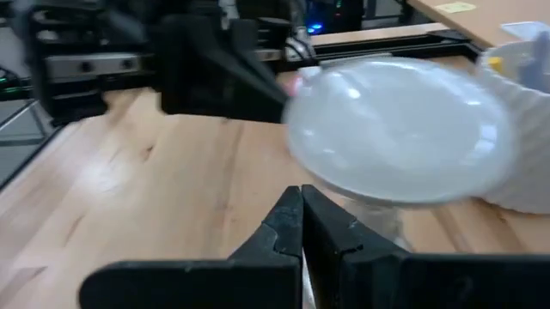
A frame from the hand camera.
how much farther is point (176,42) compared to point (38,35)
Give it in centimeters.
=> 3.0
Point (31,152) — depth, in centimeters?
=> 42.7
what depth is point (362,86) at
Give it in centimeters.
=> 13.0
Judging from the image, how far is point (364,129) from point (68,94), in centimeters?
=> 14.7
hey which is further back, point (364,129) or point (137,241)
=> point (137,241)
what's the real distance point (38,35) to point (176,42)
Give it in centimeters.
=> 5.8
need distance point (31,152) to point (362,86)
Give it in centimeters.
=> 51.3
Where along the depth axis is point (68,94), counting from the camera, in centimeters?
=> 14.2
